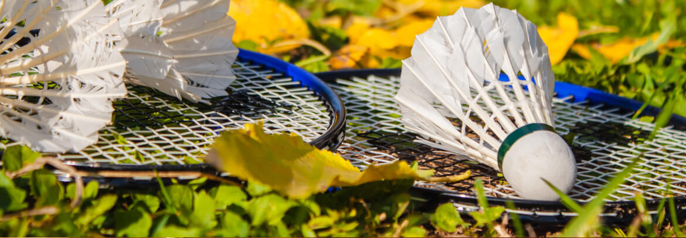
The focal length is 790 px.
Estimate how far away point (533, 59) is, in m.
0.316
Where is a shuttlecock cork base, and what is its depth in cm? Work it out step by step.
Position in the image: (537, 161)
Endpoints: (507, 137), (569, 189)
Span in pixels = sqrt((569 - 507)^2 + (189 - 137)^2) = 81 px
Real span: about 2.9 cm
Depth = focal length * real span / span in pixels = 790 * 2.9 / 81 = 28.3 cm
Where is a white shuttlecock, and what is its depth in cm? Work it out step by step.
Position in the image: (484, 101)
Endpoints: (434, 24), (558, 197)
Span in pixels = sqrt((558 - 434)^2 + (197 - 24)^2) = 213 px
Real span: about 8.4 cm
Depth = focal length * real span / span in pixels = 790 * 8.4 / 213 = 31.2 cm
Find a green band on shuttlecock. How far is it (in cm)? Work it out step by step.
Position in the image: (519, 136)
Endpoints: (498, 153), (547, 124)
Span in pixels = sqrt((547 - 498)^2 + (153 - 124)^2) = 57 px
Real span: about 2.1 cm
Depth = focal length * real span / span in pixels = 790 * 2.1 / 57 = 29.1 cm
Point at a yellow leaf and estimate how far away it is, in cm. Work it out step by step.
Position in the image: (295, 164)
Endpoints: (211, 151), (462, 178)
Span in pixels = sqrt((462 - 211)^2 + (178 - 151)^2) = 252 px
Real span: about 8.4 cm
Depth = focal length * real span / span in pixels = 790 * 8.4 / 252 = 26.3 cm
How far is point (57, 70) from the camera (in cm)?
27.8
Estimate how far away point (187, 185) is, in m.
0.270
